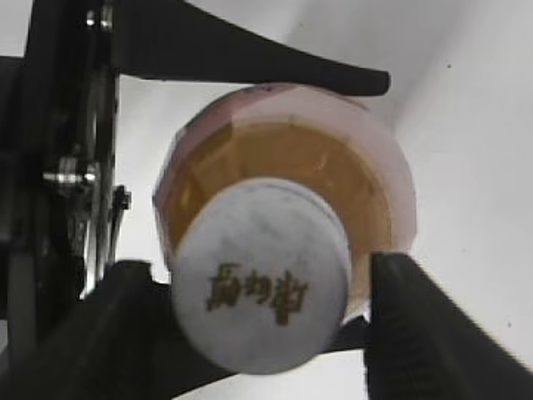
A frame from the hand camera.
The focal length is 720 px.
In the picture from the camera on the wrist, what's the up/down difference between the cap at (262, 294) and the gripper's direction line? Report lengths in cm. Number only. Count down as positive. -1.1
